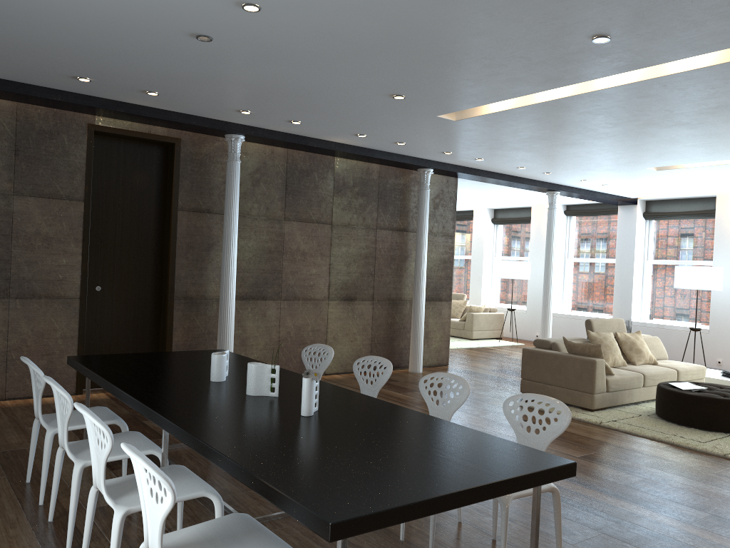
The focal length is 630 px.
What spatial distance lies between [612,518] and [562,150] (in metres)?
4.94

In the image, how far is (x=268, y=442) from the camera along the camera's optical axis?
2.62 meters

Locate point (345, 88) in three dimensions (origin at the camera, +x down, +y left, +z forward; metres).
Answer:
(-1.60, 0.17, 5.45)

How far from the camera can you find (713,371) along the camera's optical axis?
9.25 metres

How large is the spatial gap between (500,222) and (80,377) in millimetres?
10728

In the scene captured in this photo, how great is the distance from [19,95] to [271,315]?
3.60m

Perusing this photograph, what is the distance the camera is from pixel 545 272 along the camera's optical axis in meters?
10.8

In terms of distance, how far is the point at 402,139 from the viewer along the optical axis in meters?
7.49

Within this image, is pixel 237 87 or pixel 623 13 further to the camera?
pixel 237 87

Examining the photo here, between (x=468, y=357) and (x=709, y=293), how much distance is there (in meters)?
4.52

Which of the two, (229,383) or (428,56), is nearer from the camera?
(229,383)

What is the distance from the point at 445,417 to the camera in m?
3.85

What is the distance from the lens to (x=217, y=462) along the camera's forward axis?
2.46 meters

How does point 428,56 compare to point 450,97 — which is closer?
point 428,56

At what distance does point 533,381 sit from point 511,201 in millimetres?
6696

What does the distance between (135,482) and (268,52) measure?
3.10m

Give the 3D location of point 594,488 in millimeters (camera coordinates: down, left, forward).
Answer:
(1502, -1612, 4432)

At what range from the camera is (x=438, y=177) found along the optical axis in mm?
9498

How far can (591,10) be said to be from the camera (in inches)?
142

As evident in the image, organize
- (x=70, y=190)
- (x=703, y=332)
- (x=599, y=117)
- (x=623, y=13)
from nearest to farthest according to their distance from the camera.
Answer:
(x=623, y=13) < (x=599, y=117) < (x=70, y=190) < (x=703, y=332)

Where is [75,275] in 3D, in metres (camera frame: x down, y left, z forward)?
(0.02, 2.98, 6.50)

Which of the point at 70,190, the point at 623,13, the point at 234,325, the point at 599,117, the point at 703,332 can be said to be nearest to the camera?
the point at 623,13

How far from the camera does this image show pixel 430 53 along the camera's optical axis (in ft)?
14.6
